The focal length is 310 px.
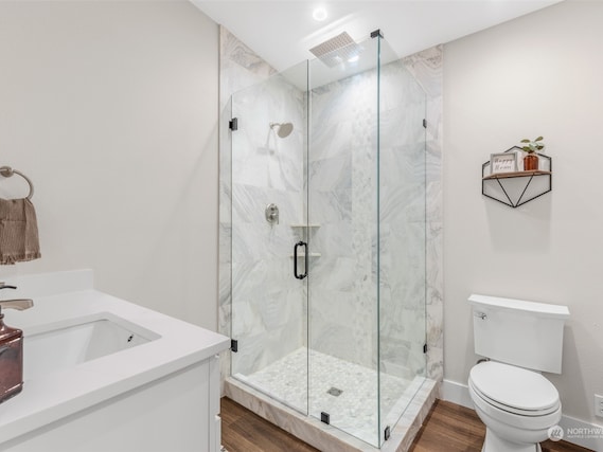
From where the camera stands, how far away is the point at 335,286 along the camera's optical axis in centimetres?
241

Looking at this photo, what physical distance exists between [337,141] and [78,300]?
1945mm

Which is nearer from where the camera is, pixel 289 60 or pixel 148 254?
pixel 148 254

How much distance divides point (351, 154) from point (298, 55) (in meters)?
0.91

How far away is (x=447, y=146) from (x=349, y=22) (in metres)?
1.12

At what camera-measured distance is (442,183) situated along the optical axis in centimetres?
234

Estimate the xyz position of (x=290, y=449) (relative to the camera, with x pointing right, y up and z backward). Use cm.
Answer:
(-6, -125, -171)

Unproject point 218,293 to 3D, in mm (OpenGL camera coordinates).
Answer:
(-591, -480, -2141)

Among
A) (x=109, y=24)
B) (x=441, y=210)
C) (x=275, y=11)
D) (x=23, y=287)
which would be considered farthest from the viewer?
(x=441, y=210)

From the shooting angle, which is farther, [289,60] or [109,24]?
[289,60]

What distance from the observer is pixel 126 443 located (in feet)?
1.99

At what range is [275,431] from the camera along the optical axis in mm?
1855

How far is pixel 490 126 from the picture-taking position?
217 centimetres

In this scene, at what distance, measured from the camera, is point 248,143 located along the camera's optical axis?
7.63 ft

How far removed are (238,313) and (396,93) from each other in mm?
1884

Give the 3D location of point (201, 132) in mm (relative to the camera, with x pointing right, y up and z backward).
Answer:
(-674, 626, -2024)

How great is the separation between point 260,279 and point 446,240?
4.77ft

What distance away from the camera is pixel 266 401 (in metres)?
1.95

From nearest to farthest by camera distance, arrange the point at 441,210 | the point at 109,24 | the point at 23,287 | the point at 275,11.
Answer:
the point at 23,287 → the point at 109,24 → the point at 275,11 → the point at 441,210

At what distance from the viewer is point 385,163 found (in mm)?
1857

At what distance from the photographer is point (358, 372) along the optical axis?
2295mm

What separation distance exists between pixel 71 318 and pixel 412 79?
96.3 inches

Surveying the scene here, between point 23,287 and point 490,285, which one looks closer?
point 23,287
